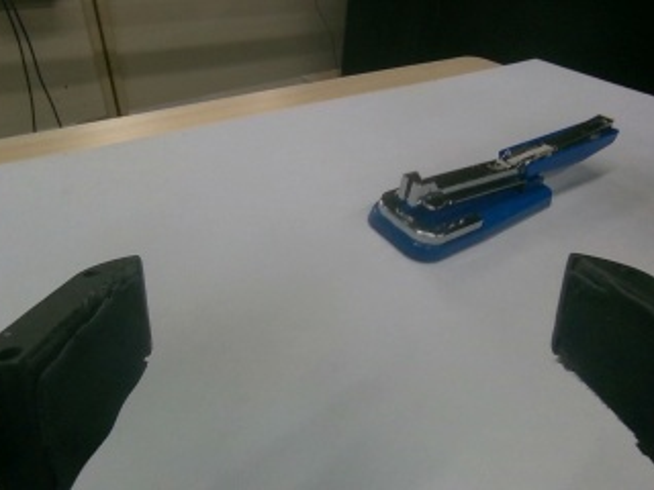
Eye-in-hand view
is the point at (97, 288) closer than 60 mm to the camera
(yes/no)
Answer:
No.
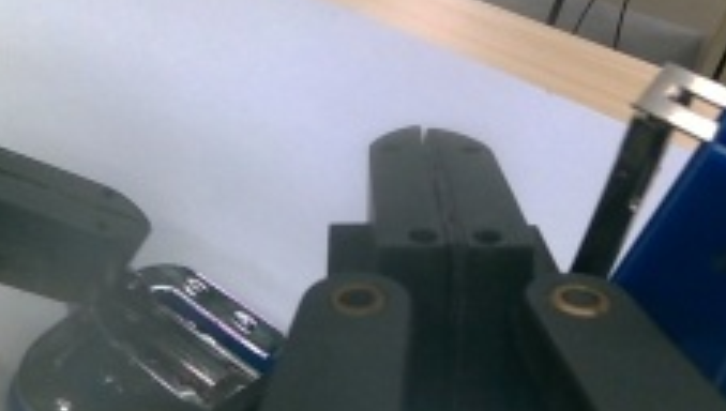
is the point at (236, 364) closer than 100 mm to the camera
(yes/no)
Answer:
No.
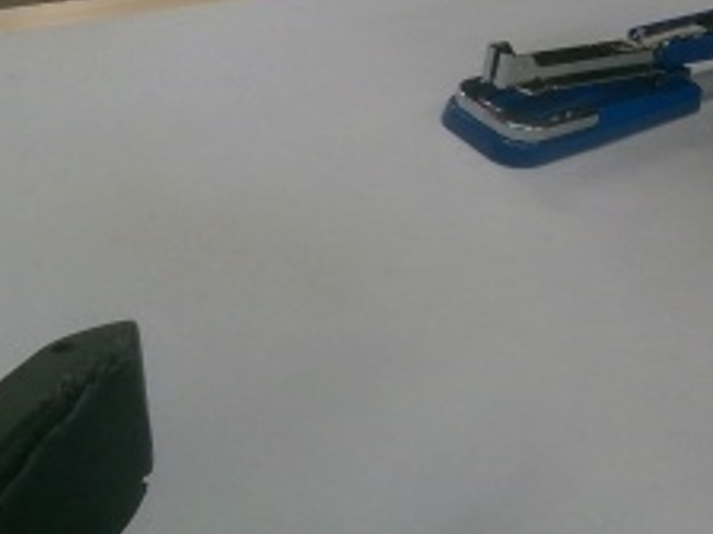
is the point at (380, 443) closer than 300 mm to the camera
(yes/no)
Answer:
Yes.
